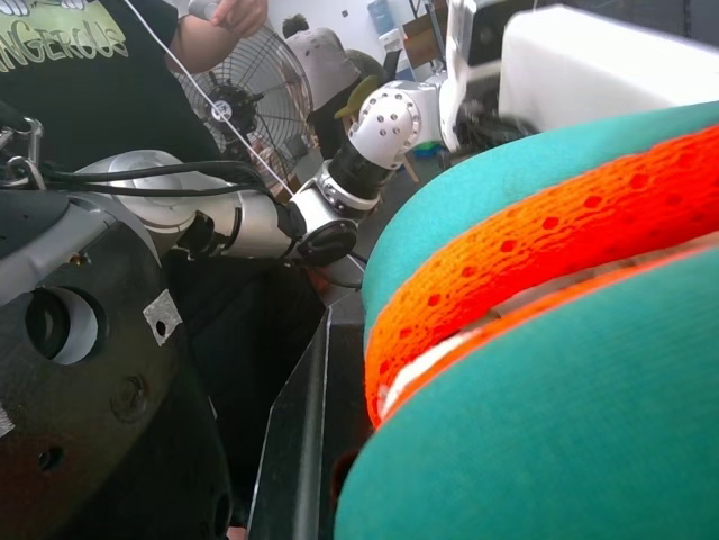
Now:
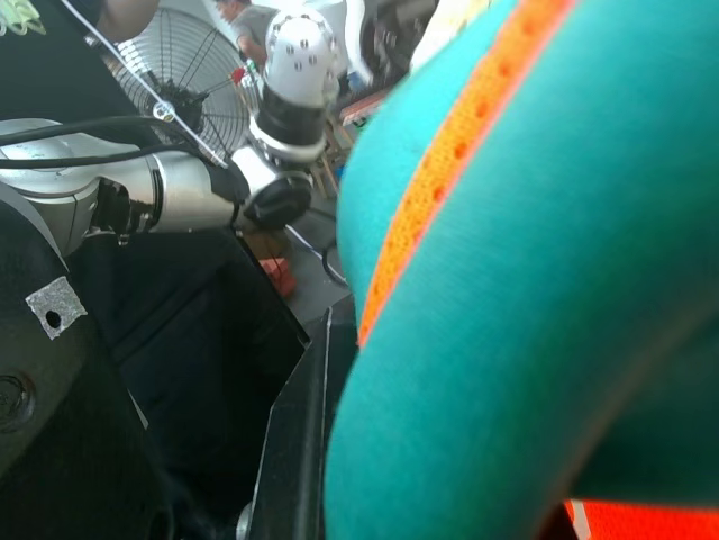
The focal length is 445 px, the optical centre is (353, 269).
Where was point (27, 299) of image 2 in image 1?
[144, 311]
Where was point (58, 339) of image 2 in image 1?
[164, 345]
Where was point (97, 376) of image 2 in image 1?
[188, 377]
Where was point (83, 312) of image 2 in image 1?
[180, 320]
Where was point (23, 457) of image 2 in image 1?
[137, 443]
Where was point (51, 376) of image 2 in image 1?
[158, 377]
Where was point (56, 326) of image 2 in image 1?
[163, 334]
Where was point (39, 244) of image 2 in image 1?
[152, 263]
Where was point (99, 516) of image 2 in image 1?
[182, 497]
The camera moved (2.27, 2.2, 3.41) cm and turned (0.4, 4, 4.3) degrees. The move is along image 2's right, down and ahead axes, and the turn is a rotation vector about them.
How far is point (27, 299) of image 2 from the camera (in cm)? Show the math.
Match in image 1: (144, 311)
Lens distortion: small
Corrected for the turn = (144, 311) rotated by (-0.4, -4, -4.3) degrees = (109, 333)
Parallax in x = 109 − 27 = 82 px
Pixels from centre = 109 − 353 = -244 px
Depth = (focal length × move right − pixels from centre × move ahead) / parallax = (445 × 2.27 − (-244) × 3.41) / 82 = (1010.15 − (-832.04)) / 82 = 1842.19 / 82 = 22.5 cm
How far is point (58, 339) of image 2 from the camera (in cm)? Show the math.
Match in image 1: (164, 345)
Lens distortion: small
Corrected for the turn = (164, 345) rotated by (-0.4, -4, -4.3) degrees = (133, 366)
Parallax in x = 133 − 58 = 75 px
Pixels from centre = 133 − 353 = -220 px
Depth = (focal length × move right − pixels from centre × move ahead) / parallax = (445 × 2.27 − (-220) × 3.41) / 75 = (1010.15 − (-750.2)) / 75 = 1760.35 / 75 = 23.5 cm
